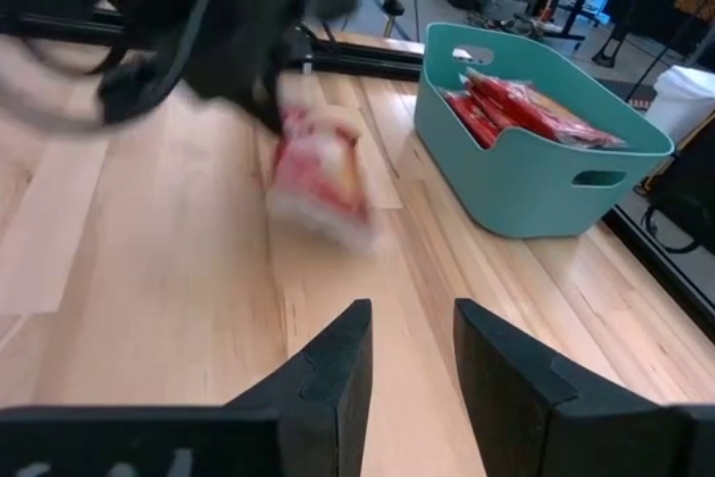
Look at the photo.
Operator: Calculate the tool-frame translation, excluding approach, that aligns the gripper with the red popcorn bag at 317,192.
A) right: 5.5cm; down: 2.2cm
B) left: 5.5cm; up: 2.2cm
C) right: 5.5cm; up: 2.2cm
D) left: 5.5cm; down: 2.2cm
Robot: D)
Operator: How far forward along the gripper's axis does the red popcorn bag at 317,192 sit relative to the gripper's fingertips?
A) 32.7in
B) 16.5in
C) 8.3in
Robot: C)
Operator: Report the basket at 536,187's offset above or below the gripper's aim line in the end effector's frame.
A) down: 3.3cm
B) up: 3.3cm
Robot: A)
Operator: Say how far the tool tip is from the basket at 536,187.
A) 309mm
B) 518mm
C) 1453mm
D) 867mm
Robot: A)
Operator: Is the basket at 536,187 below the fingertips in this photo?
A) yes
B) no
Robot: B)
